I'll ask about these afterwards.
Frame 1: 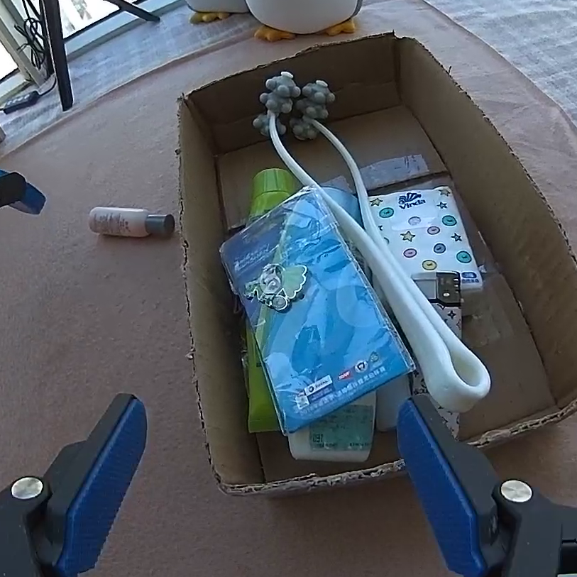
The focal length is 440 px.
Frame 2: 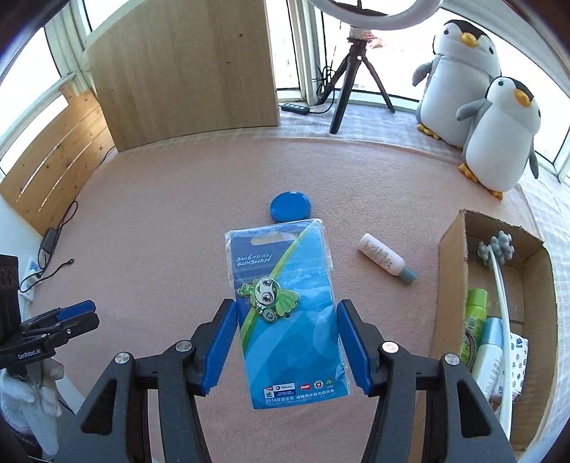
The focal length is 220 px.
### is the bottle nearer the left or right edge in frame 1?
Left.

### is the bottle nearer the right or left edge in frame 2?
Right.

